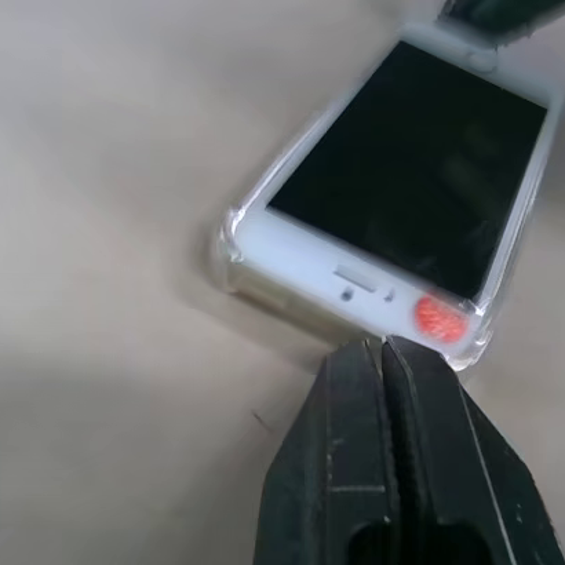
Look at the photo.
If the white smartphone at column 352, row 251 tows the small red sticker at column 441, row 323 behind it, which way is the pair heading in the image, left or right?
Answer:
left
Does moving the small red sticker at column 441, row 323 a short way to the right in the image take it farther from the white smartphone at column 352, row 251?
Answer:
yes
